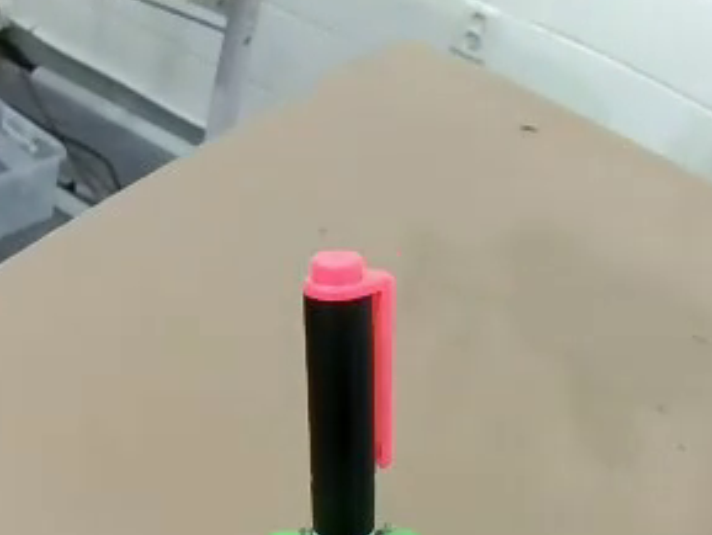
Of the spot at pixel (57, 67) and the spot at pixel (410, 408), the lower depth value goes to the spot at pixel (410, 408).
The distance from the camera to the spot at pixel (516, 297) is 480 mm.
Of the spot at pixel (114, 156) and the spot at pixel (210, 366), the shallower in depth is the spot at pixel (210, 366).
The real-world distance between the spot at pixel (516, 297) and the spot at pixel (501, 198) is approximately 101 mm.
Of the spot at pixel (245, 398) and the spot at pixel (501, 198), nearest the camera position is the spot at pixel (245, 398).
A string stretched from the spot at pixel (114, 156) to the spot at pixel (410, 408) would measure 1717 mm.
